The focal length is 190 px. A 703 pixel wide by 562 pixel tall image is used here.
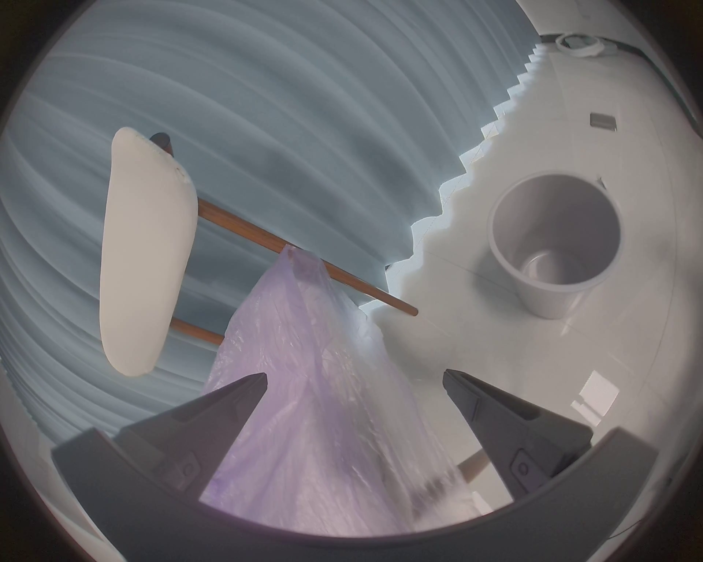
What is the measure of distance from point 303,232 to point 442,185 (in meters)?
0.543

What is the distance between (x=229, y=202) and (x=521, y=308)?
0.684m

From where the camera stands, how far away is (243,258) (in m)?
0.440

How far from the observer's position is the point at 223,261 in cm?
41.4

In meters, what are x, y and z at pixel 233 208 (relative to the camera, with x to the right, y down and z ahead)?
(-0.243, -0.151, 0.340)

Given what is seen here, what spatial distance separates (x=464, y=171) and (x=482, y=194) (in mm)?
107

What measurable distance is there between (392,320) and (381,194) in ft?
1.334

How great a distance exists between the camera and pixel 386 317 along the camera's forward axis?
0.643 m

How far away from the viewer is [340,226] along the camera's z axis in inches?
19.96

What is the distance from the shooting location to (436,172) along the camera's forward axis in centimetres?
57.8

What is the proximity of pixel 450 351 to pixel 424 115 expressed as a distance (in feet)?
2.240

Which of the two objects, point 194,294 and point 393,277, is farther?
point 393,277

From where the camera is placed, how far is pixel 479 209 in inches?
21.15

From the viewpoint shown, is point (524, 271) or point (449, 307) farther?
point (449, 307)

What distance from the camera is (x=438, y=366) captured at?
1.443 ft

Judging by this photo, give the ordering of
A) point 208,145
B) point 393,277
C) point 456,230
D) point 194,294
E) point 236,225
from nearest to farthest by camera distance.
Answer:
point 236,225
point 208,145
point 194,294
point 456,230
point 393,277

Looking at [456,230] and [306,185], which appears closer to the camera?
[306,185]

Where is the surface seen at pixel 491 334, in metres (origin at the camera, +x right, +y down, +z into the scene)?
(0.333, 0.126, 0.375)

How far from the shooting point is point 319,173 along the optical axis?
1.317 feet

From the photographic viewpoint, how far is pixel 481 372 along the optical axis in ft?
1.166

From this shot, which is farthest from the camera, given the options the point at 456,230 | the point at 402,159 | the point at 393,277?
the point at 393,277

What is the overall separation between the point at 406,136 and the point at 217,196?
546 millimetres

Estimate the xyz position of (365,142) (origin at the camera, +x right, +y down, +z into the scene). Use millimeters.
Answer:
(38, -358, 419)
